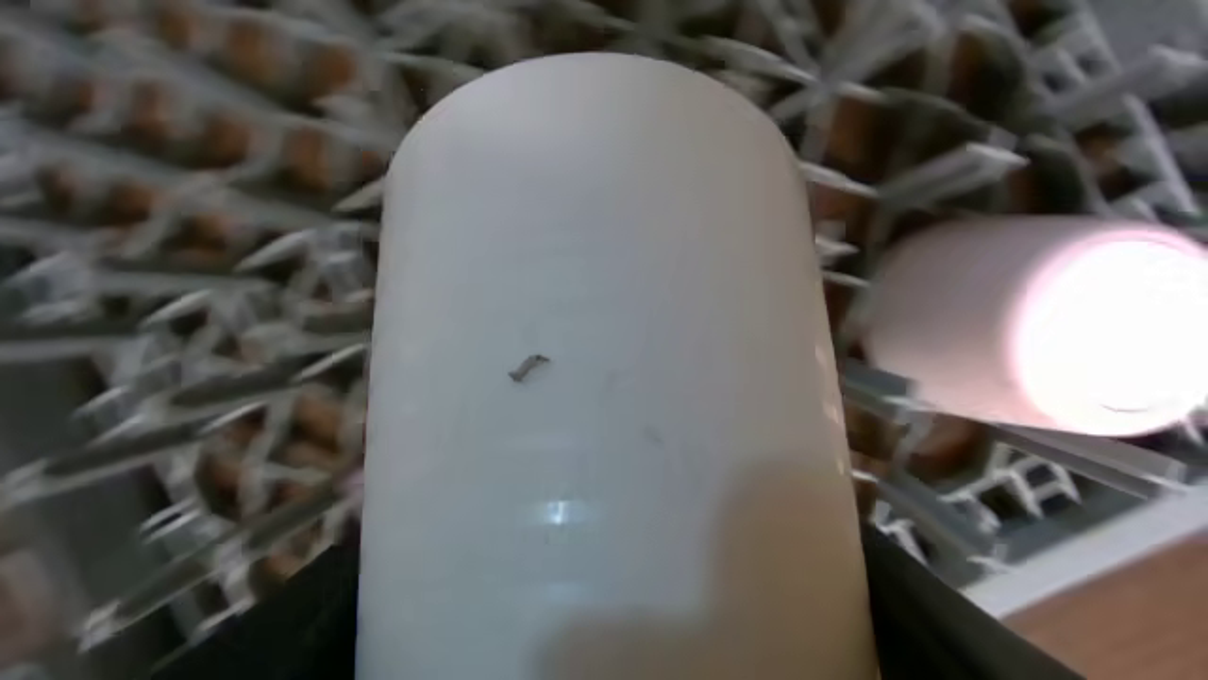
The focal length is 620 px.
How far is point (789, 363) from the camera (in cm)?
7.6
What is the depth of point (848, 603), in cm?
7.2
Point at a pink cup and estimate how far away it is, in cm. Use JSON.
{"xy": [1039, 322], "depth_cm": 16.1}
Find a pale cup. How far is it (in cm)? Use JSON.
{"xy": [604, 380], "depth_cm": 6.7}
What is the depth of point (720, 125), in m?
0.08
